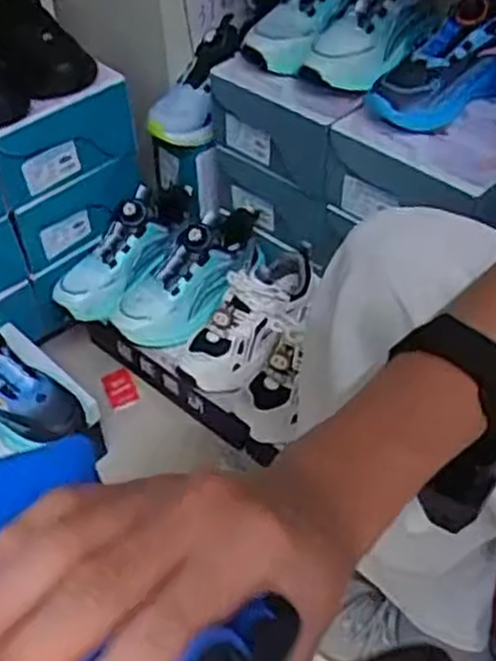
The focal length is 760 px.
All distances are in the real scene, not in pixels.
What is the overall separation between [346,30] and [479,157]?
0.782ft

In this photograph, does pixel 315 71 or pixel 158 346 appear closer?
pixel 315 71

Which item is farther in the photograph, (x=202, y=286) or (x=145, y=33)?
(x=145, y=33)

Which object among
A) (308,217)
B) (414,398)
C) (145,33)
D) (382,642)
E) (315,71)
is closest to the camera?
(414,398)

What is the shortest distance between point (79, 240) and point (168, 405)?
0.273 meters

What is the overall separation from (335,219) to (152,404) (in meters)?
0.383

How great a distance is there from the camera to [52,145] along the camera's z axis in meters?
0.995

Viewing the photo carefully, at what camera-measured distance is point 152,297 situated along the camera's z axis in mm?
1033

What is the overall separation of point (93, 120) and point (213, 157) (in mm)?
194

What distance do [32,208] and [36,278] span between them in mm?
108

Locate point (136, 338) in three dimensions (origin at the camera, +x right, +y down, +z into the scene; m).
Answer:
(-0.152, 0.010, 1.036)

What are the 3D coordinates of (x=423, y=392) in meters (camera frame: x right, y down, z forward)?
(0.078, 0.027, 0.339)

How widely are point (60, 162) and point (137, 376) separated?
1.100 ft

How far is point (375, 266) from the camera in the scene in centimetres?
43.6

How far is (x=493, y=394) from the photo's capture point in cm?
34.2

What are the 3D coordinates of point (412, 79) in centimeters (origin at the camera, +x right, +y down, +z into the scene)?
(17.8, -27.3, 81.9)

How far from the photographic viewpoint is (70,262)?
111.0cm

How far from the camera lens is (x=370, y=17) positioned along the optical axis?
93.1 cm

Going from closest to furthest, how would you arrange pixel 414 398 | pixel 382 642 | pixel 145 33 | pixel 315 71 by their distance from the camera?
pixel 414 398 → pixel 382 642 → pixel 315 71 → pixel 145 33

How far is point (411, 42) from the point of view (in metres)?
0.914

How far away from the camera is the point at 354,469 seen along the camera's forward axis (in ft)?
1.021

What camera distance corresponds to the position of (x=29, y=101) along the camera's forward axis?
95.0cm

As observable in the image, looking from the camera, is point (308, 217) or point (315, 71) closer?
point (315, 71)
